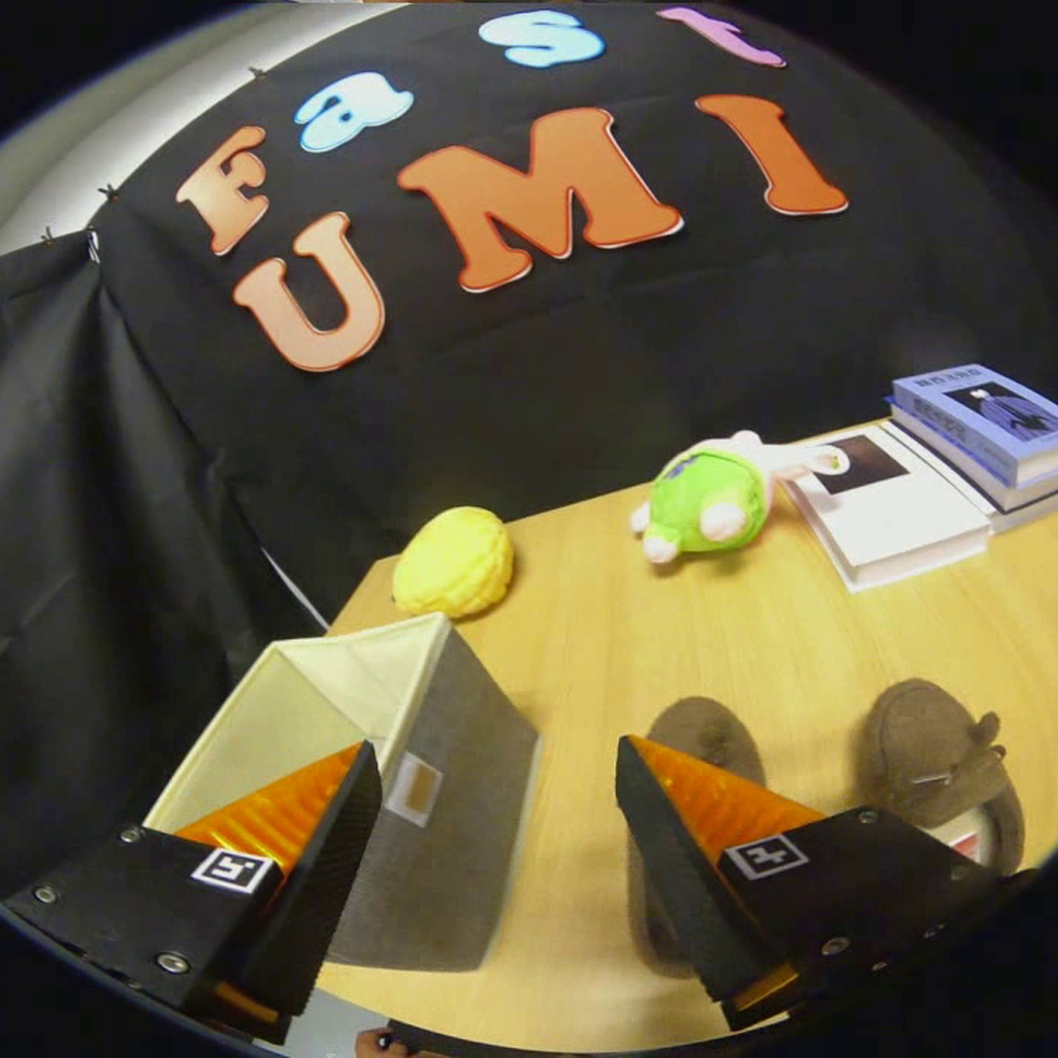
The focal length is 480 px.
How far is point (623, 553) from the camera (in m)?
0.538
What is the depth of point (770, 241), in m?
0.449
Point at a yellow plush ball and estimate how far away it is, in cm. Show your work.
Pixel: (454, 563)
Endpoints: (399, 556), (513, 567)
Span in pixels = sqrt((513 - 399)**2 + (567 - 556)**2) = 115 px
Real span ~ 13.6 cm
Distance from the camera = focal length * real span / span in pixels = 480 * 13.6 / 115 = 56.8 cm
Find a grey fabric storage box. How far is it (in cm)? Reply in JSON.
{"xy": [434, 801], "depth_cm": 22.0}
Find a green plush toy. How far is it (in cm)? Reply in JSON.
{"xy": [707, 500], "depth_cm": 39.7}
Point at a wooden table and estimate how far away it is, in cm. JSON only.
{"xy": [788, 647], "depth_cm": 32.4}
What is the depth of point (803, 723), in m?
0.265
